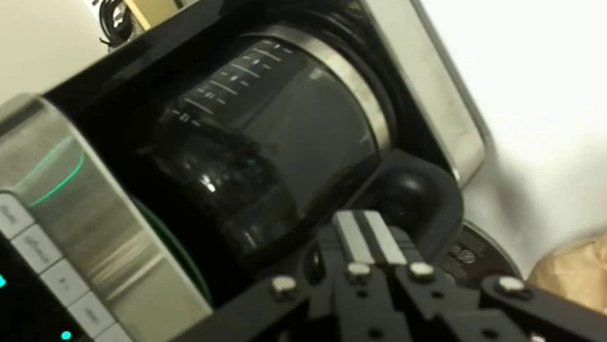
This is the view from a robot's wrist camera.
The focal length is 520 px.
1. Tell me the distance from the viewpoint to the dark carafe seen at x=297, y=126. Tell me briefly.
I'd say 27.5 cm.
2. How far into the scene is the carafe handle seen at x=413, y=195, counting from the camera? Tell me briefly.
I'd say 29.2 cm.
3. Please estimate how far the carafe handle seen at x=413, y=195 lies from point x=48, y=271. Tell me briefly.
That's roughly 18.9 cm.
